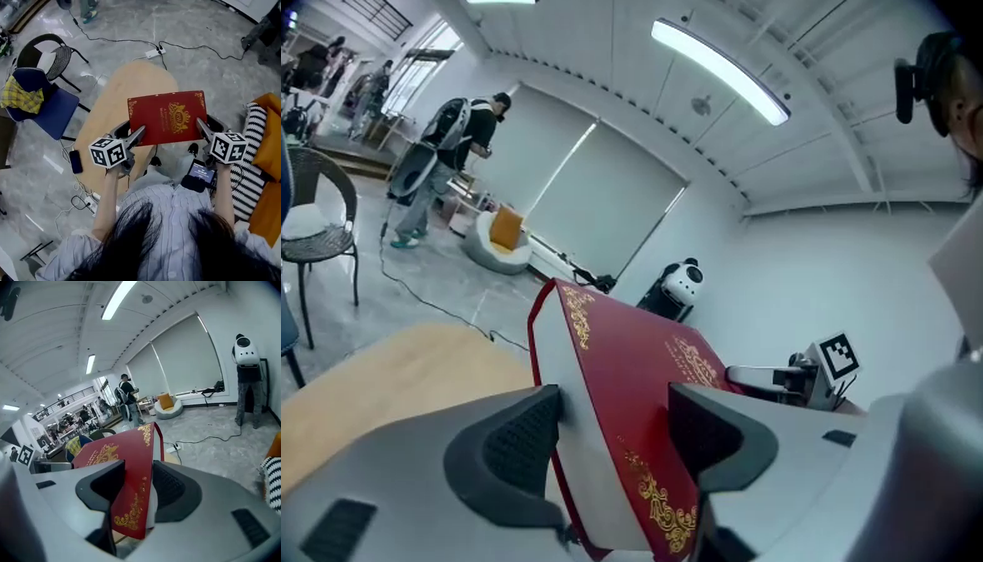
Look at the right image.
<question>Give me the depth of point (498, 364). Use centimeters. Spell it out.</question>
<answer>Forty-nine centimetres.</answer>
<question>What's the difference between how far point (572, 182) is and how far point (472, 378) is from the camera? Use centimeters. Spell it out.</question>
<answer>Two hundred twenty-three centimetres.</answer>
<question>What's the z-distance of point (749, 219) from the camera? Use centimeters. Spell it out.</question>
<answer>Two hundred seventy centimetres.</answer>
